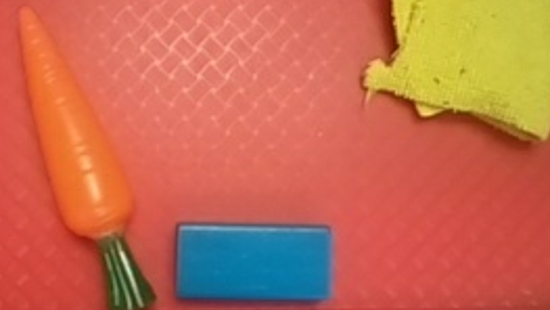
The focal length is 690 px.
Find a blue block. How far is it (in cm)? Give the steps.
Position in the image: (256, 262)
Edge pixels: (176, 263), (331, 263)
Size in pixels = 331 - 176 = 155 px
Real size ≈ 6.1 cm
Depth = focal length × real size / size in pixels = 690 × 6.1 / 155 = 27.2 cm
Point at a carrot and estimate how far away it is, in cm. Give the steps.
Position in the image: (72, 147)
Edge pixels: (47, 172), (111, 151)
Size in pixels = √((111 - 47)² + (172 - 151)²) = 67 px
Real size ≈ 2.6 cm
Depth = focal length × real size / size in pixels = 690 × 2.6 / 67 = 26.8 cm
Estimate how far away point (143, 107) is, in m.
0.286
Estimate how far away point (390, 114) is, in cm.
28.9
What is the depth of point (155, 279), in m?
0.281
